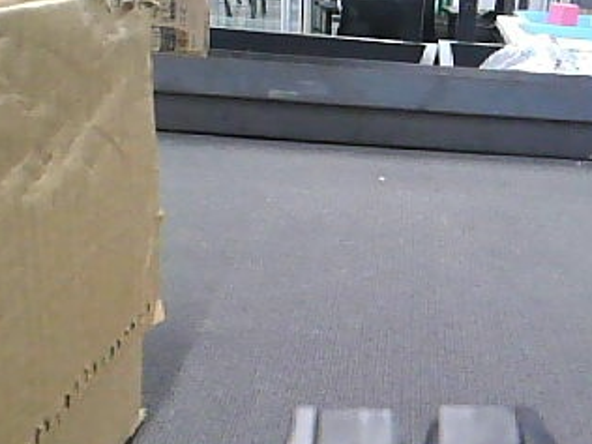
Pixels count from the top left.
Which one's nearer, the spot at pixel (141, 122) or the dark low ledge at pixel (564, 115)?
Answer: The spot at pixel (141, 122) is in front.
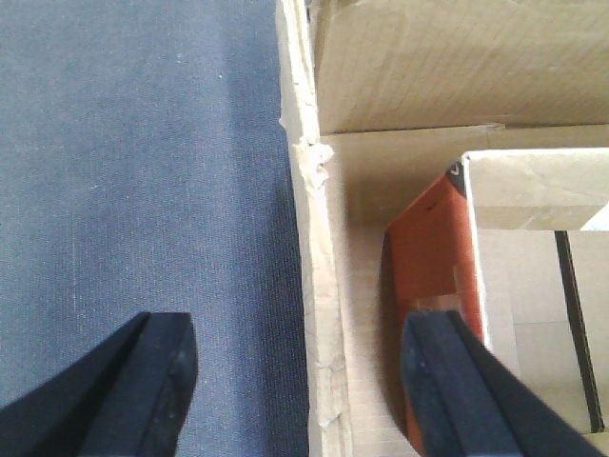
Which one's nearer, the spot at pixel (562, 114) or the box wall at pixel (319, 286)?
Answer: The box wall at pixel (319, 286) is in front.
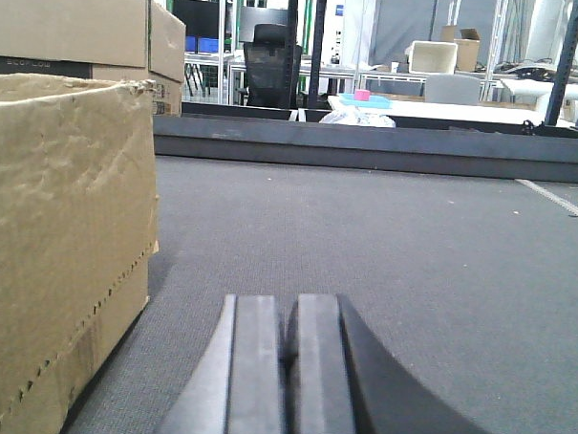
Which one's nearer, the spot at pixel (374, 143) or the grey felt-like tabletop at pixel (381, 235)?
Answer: The grey felt-like tabletop at pixel (381, 235) is in front.
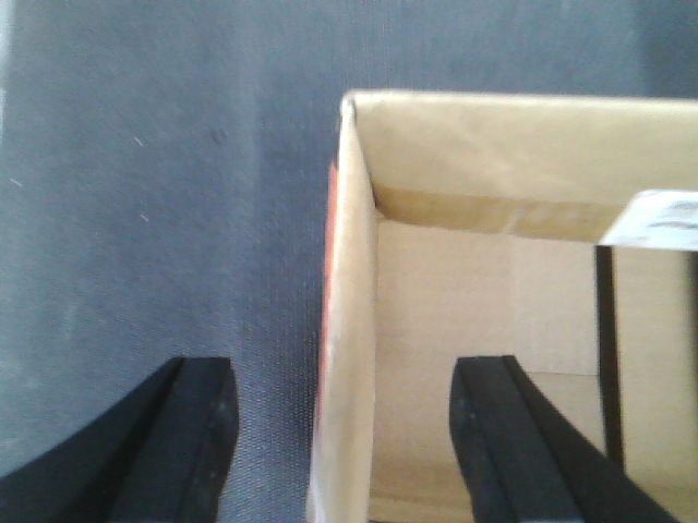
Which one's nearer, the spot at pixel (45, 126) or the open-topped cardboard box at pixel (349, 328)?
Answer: The open-topped cardboard box at pixel (349, 328) is in front.
